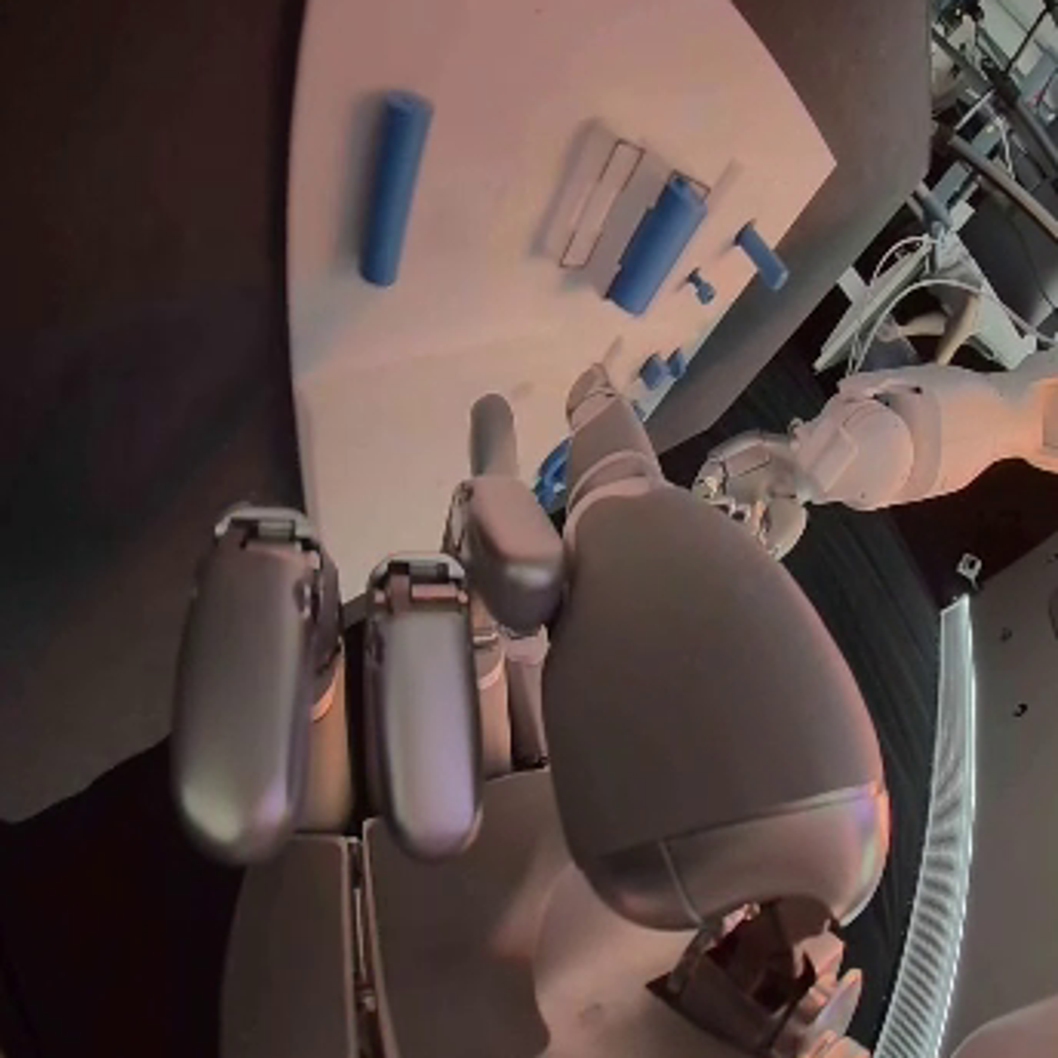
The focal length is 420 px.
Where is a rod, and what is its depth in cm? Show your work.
Position in the image: (389, 192)
Opposite edges: (380, 287), (406, 89)
Size in the image = sqrt((406 - 380)^2 + (287 - 89)^2) = 200 px
Physical size ≈ 4.9 cm
Distance = focal length * physical size / size in the image = 420 * 4.9 / 200 = 10.3 cm
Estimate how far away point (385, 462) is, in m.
0.221
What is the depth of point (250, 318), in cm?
10.9
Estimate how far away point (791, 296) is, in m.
0.500
